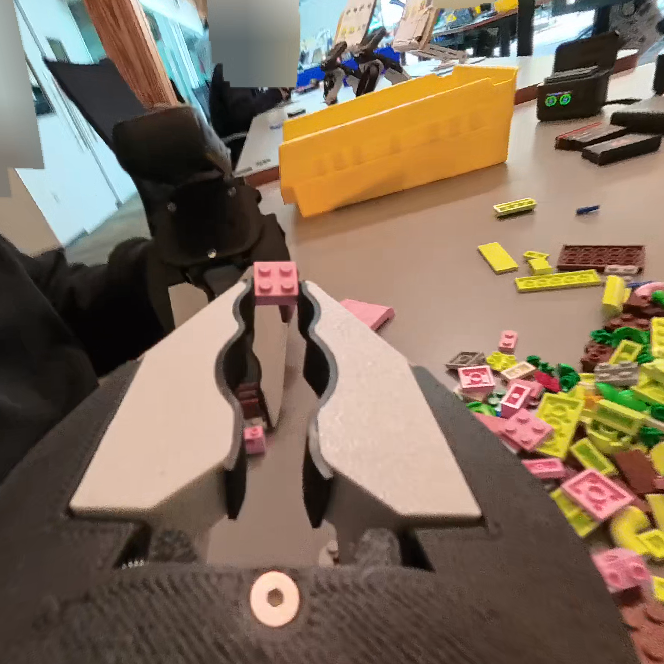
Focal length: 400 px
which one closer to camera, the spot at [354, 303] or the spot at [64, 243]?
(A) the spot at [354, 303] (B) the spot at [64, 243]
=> A
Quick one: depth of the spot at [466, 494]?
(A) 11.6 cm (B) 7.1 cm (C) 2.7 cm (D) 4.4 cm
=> B
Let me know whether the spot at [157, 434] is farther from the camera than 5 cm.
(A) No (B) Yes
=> B
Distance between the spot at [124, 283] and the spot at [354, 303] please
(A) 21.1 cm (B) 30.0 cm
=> A
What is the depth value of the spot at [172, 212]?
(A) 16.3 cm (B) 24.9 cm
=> B
